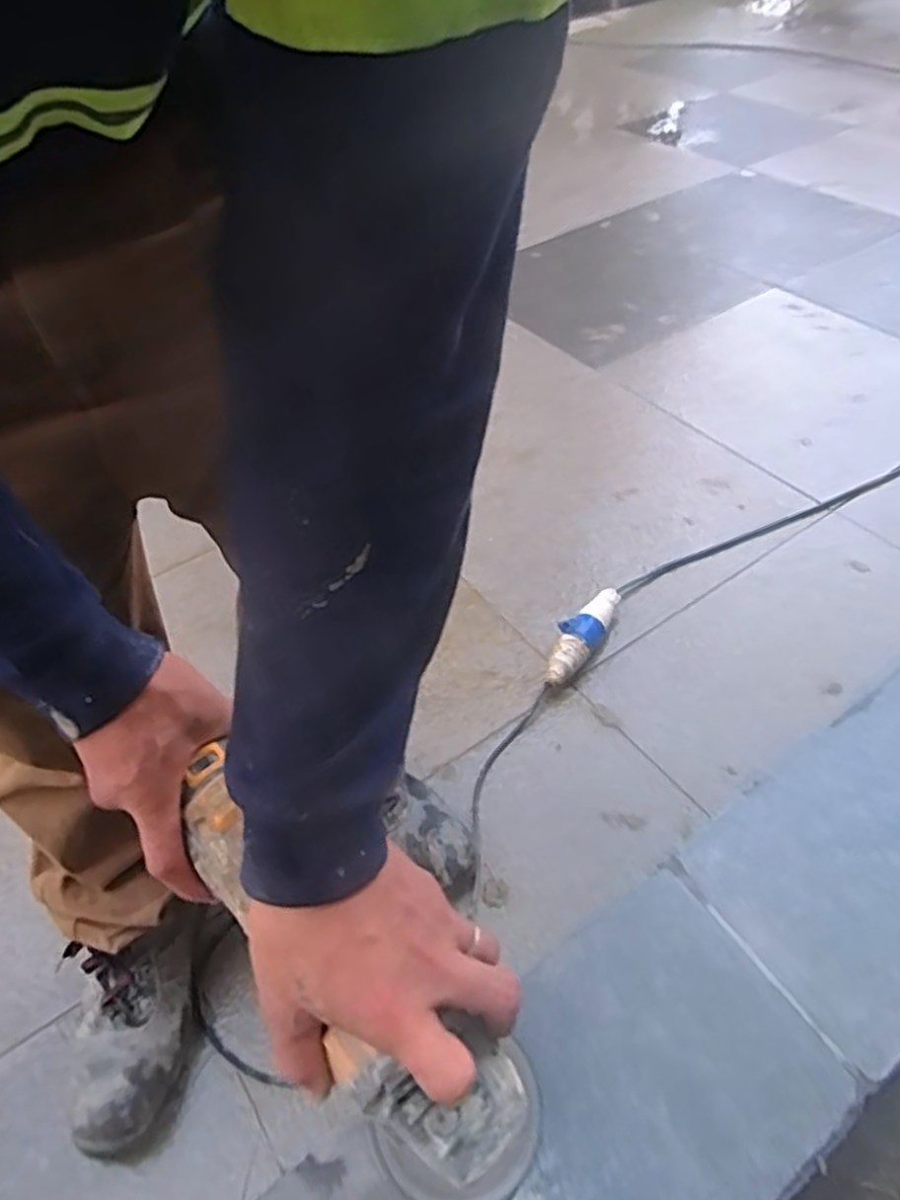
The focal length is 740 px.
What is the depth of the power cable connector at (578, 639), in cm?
110.2
